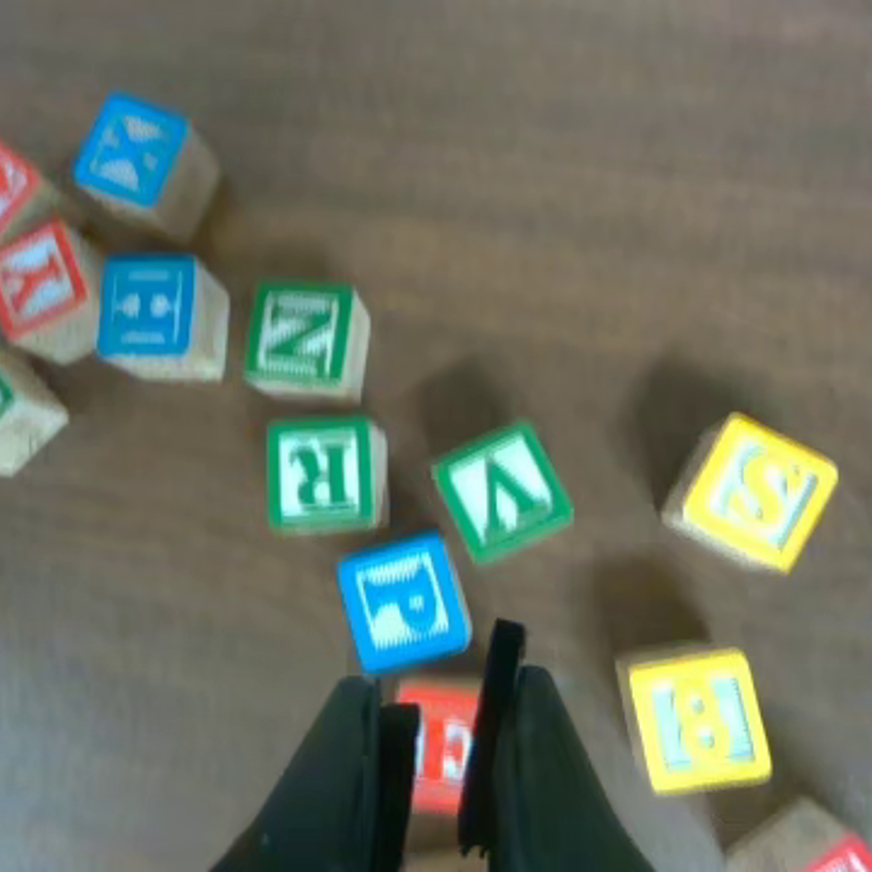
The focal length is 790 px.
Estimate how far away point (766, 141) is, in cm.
25.2
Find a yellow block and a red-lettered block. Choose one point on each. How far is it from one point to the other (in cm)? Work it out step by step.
Yellow block: pixel (693, 701), depth ≈ 20.2 cm
Red-lettered block: pixel (444, 701), depth ≈ 21.0 cm
Offset in the image plane ≈ 6.4 cm
Depth offset = 21.0 − 20.2 = 0.8 cm
Straight-line distance = √(offset in the image plane² + depth offset²) = √(6.4² + 0.8²) = 6.4 cm
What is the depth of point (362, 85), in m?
0.274
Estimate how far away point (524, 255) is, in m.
0.257
